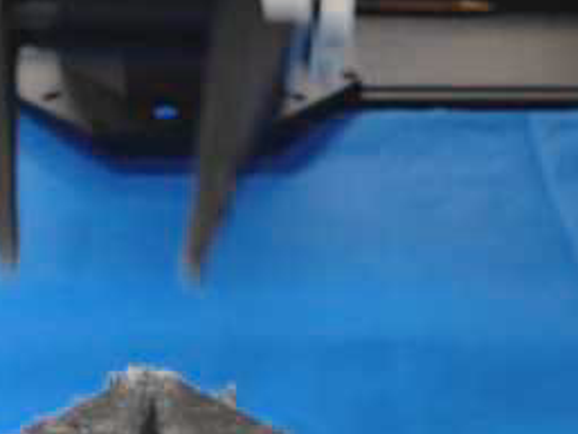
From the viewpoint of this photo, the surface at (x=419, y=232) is 0.691 m away.
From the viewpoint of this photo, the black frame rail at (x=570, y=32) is 0.903 m away.
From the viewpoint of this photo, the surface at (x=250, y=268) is 0.659 m away.
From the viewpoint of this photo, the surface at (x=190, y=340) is 0.612 m away.
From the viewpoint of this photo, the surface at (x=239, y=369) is 0.598 m away.
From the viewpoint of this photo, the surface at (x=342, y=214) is 0.699 m away.
